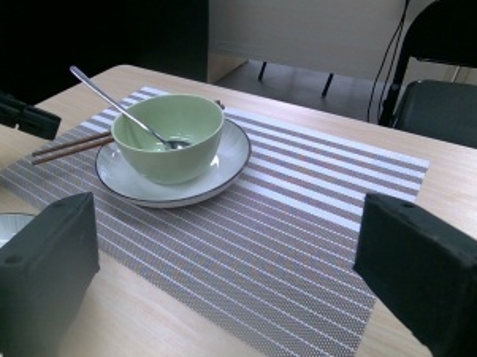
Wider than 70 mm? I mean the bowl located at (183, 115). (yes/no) Yes
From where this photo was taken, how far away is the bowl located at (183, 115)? 42.0 cm
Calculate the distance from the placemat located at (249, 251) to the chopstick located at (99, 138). 23.3 cm
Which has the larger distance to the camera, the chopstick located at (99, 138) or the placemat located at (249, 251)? The chopstick
